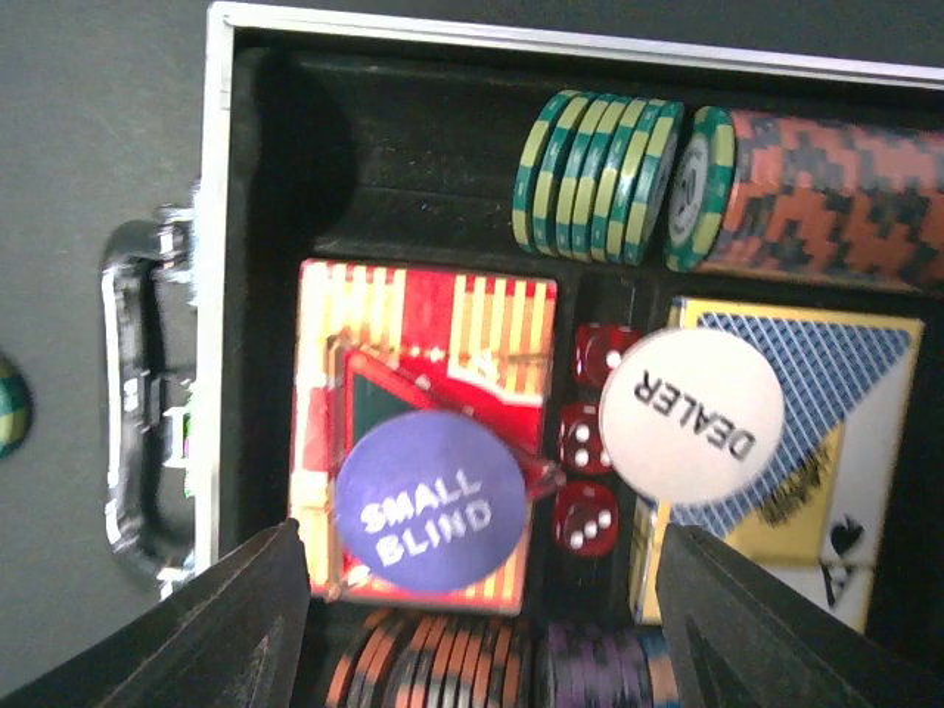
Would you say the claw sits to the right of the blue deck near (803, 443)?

no

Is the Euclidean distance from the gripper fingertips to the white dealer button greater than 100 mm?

no

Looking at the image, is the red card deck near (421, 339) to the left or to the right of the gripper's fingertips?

left

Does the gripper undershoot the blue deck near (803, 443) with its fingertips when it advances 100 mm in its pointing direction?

no

